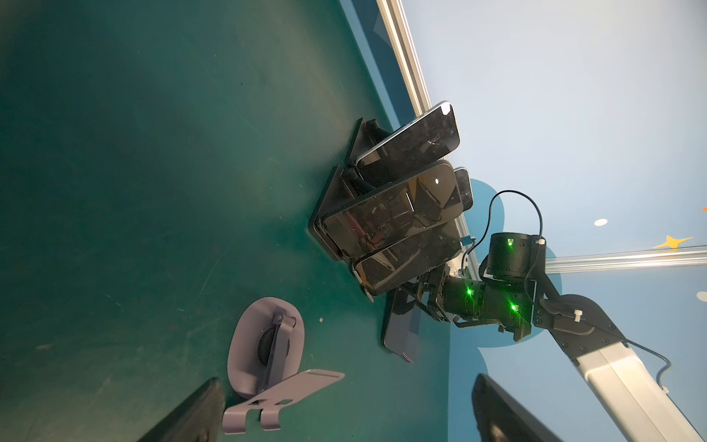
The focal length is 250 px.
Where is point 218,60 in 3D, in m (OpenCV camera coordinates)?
(-0.111, -0.144, 0.212)

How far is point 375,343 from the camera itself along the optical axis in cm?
38.3

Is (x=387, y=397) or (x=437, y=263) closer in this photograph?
(x=437, y=263)

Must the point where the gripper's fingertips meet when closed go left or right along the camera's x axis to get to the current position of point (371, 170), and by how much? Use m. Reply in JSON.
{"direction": "right", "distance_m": 0.033}

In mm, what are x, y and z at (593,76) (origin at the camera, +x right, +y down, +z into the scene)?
(433, -272, 438)

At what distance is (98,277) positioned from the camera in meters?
0.137

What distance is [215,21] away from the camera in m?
0.213

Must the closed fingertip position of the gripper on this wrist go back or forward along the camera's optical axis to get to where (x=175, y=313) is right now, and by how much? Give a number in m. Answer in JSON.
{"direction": "forward", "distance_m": 0.072}

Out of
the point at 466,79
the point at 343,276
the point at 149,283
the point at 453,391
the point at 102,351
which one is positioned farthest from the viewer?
the point at 453,391

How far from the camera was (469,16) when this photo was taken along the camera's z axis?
1.345 feet

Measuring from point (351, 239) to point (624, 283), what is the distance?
92.6 cm

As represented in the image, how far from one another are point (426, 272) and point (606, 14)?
0.458 m

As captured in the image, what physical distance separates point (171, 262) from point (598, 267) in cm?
107.4

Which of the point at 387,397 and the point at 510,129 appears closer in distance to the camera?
the point at 387,397

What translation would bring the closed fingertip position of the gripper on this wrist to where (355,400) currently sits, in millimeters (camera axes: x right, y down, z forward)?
(9, 143, 229)

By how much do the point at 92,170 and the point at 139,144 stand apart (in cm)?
3.0

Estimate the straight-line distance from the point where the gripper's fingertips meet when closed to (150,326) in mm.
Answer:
137

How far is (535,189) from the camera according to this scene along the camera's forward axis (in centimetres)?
63.7

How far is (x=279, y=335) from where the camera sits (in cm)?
22.2

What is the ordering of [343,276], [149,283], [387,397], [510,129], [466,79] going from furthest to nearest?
[510,129]
[466,79]
[387,397]
[343,276]
[149,283]

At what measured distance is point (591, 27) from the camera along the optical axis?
39.3 centimetres

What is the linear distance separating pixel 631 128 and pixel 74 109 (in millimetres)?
799

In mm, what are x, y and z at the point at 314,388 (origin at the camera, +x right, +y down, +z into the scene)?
(-28, 115, 208)

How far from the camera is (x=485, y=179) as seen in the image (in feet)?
2.118

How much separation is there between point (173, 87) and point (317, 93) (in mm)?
187

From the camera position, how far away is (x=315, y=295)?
28.2 cm

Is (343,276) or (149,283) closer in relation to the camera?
(149,283)
